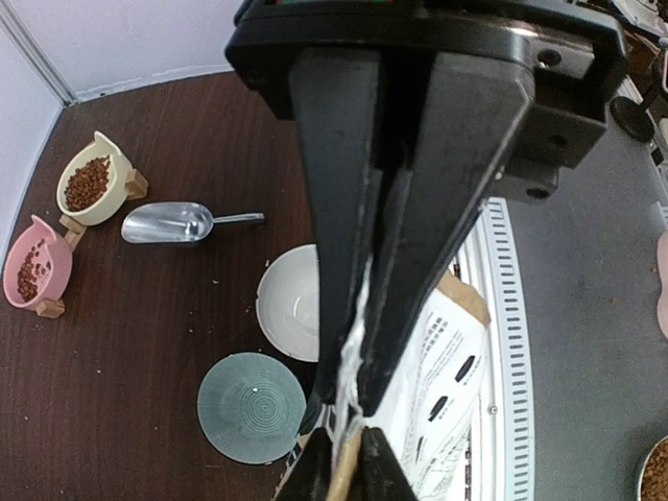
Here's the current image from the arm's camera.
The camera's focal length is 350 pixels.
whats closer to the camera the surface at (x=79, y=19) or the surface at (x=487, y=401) The nearer to the camera, of the surface at (x=79, y=19) and the surface at (x=487, y=401), is the surface at (x=487, y=401).
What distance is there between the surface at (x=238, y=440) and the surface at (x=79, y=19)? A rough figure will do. The distance from the surface at (x=238, y=440) to the surface at (x=79, y=19) is 30 inches.
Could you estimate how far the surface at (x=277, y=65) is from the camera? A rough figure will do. The distance from the camera to the surface at (x=277, y=65) is 3 inches.
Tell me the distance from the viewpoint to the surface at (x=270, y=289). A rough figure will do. The distance between the lens and the surface at (x=270, y=289) is 14 inches.
